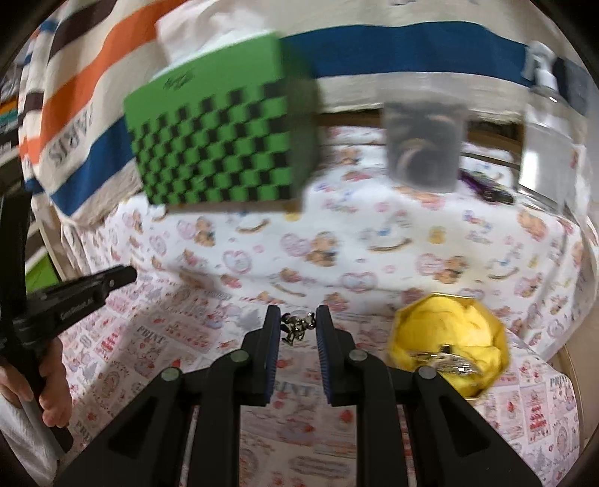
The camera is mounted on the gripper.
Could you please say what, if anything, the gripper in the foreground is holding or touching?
The gripper appears to have a small, shiny metallic piece of jewelry at the tips of its jaws.
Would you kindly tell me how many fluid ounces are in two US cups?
Two US cups contain 16 US fluid ounces.
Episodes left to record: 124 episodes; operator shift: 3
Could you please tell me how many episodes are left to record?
There are 124 episodes left to record.
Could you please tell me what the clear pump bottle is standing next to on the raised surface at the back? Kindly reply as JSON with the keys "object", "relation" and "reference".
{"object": "clear pump bottle", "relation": "next to", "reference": "translucent plastic container"}
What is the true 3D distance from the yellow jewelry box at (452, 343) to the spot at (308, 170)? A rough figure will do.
Approximately 9 inches.
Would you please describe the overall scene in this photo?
The view looks over a surface covered with printed cloth, with a green and black checkered tissue box, a translucent container and a clear pump bottle toward the back. A yellow container with a shiny piece of jewelry sits on the right, and dark gripper jaws reach in from the bottom. On the left, a hand is holding another black device, and a striped cloth hangs behind everything.
